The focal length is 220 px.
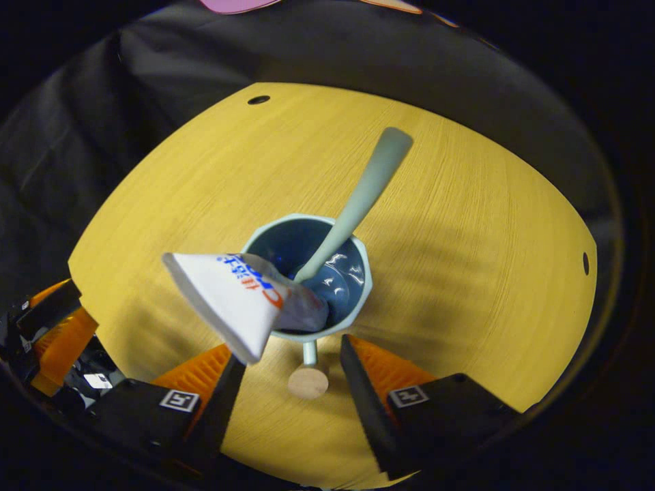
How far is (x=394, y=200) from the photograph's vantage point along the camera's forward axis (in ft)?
0.878

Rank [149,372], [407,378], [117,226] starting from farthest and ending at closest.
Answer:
1. [117,226]
2. [149,372]
3. [407,378]

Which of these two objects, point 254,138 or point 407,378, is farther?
point 254,138

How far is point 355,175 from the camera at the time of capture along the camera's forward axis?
0.934ft

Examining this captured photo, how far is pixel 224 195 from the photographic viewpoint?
27.6cm

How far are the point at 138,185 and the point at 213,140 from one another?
0.179 meters

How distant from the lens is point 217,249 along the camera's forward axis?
244 mm

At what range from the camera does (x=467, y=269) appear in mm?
232

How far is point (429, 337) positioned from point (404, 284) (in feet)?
0.251

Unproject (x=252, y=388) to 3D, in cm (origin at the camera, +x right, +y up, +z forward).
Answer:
(-7.5, -18.1, 18.3)

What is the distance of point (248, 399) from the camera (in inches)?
6.93

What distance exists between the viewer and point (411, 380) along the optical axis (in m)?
0.080

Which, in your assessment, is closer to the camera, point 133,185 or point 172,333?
point 172,333

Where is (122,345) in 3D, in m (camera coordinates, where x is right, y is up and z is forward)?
(-0.298, -0.173, 0.181)

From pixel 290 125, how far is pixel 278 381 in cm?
43.8

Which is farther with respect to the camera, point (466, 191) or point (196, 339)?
point (466, 191)

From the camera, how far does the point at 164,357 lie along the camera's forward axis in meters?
0.188

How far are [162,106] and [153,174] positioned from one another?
0.383 metres

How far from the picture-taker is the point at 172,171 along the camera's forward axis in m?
0.299

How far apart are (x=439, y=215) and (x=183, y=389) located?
0.311 meters

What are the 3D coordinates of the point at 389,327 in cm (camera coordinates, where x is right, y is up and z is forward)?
(6.9, -9.7, 21.1)

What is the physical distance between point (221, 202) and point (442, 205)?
11.94 inches

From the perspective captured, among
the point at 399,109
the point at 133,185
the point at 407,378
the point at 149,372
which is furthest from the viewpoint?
the point at 399,109
